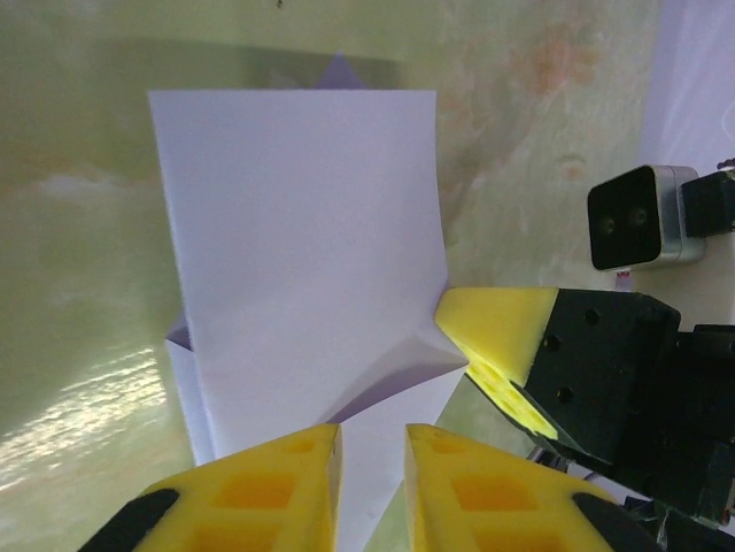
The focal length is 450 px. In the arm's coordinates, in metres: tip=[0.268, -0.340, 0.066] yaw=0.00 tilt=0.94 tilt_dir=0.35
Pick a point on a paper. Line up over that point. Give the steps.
Paper: pixel (302, 200)
Going straight down, the gripper lands at: (232, 356)
Gap right in the image ≈ 0.025 m
Gap up in the image ≈ 0.042 m
Image right, in the arm's axes = (cos(yaw), sin(yaw)) = (cos(0.00), sin(0.00)) = (1.000, 0.000)
Image up, in the arm's axes = (-sin(yaw), cos(yaw)) = (0.000, 1.000)
Move = gap right × image right + gap up × image up = 0.025 × (1.000, 0.000) + 0.042 × (0.000, 1.000) = (0.025, 0.042) m
Target = tip + move = (0.268, -0.340) + (0.025, 0.042) = (0.293, -0.298) m
Distance to move = √(0.025² + 0.042²) = 0.049 m
Already lined up (within 0.02 m)? 0.049 ≥ 0.02, so no
